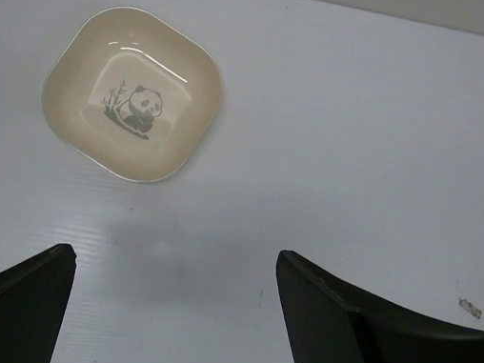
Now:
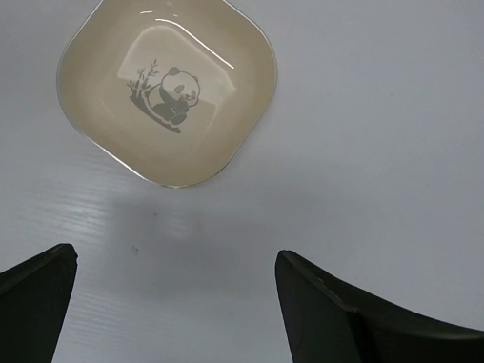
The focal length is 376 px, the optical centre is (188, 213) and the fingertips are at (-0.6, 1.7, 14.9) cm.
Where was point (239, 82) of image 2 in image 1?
[194, 93]
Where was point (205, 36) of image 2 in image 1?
[163, 59]
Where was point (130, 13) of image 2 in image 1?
[99, 45]
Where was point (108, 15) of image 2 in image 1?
[81, 47]
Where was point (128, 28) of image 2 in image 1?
[98, 56]
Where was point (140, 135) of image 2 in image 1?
[114, 143]
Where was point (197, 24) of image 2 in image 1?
[156, 50]
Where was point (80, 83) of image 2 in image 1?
[61, 102]
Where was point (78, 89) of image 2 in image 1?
[60, 107]
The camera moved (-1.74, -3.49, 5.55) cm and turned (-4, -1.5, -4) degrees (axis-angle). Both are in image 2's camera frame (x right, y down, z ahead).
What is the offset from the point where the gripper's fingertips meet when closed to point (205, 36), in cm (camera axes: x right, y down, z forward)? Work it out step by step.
Match in image 1: (163, 59)
Lens distortion: small
Without the rotation = (163, 59) rotated by (4, 1.5, 4) degrees = (184, 27)
Disparity in x = 184 - 205 = -21 px
Pixels from centre = 184 - 188 = -4 px
Depth = (focal length · move right - pixels from centre · move ahead) / disparity = (376 · (-1.74) - (-4) · 5.55) / (-21) = (-654.24 - (-22.2)) / (-21) = -632.04 / (-21) = 30.1 cm
Right of the camera = (x - centre x) · depth / focal length = (205 - 188) · 30.1 / 376 = 1.4 cm
Down from the camera = (y - centre y) · depth / focal length = (36 - 213) · 30.1 / 376 = -14.2 cm
From the fingertips = (right, down, depth) - fingertips = (1.4, -14.2, 30.1) - (-0.6, 1.7, 14.9) = (2.0, -15.9, 15.2) cm
Between the fingers? no
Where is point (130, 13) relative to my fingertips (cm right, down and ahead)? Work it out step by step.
Match in image 1: (99, 45)
Lens distortion: small
Without the rotation = (99, 45) rotated by (4, 1.5, 4) degrees = (120, 8)
Disparity in x = 120 - 130 = -10 px
Pixels from centre = 120 - 188 = -68 px
Depth = (focal length · move right - pixels from centre · move ahead) / disparity = (376 · (-1.74) - (-68) · 5.55) / (-10) = (-654.24 - (-377.4)) / (-10) = -276.84 / (-10) = 27.7 cm
Right of the camera ≈ -4.4 cm
Down from the camera ≈ -14.9 cm
From the fingertips = (right, down, depth) - fingertips = (-4.4, -14.9, 27.7) - (-0.6, 1.7, 14.9) = (-3.8, -16.6, 12.8) cm
Between the fingers? no
